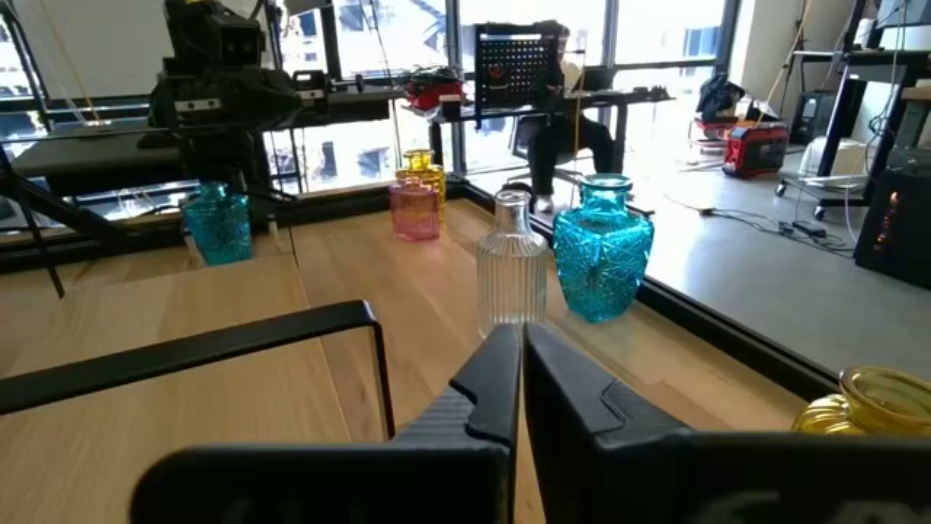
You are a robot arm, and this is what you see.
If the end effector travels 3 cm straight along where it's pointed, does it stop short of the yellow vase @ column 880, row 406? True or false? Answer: true
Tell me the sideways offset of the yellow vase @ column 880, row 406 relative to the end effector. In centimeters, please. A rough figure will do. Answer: 15 cm right
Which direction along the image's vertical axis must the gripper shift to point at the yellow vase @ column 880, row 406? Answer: down
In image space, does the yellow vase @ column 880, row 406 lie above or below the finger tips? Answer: below
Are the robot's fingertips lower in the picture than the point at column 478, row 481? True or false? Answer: false
